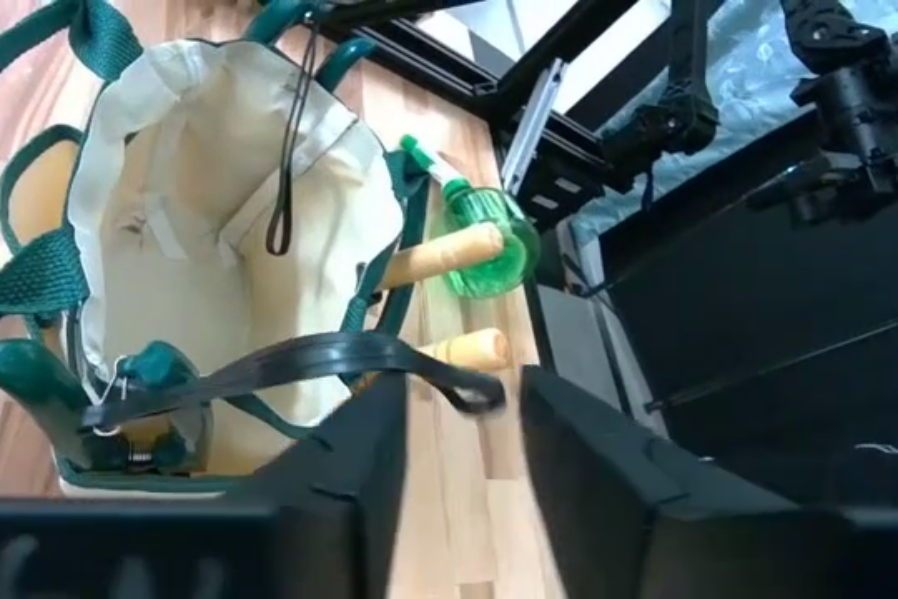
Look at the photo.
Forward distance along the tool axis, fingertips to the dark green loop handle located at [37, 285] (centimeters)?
6.0 centimeters.
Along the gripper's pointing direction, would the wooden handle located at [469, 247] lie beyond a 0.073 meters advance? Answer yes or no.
Yes.
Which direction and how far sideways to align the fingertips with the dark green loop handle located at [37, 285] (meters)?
0.128 meters left.
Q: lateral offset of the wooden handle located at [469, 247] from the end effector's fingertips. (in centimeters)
1.4 centimeters right.
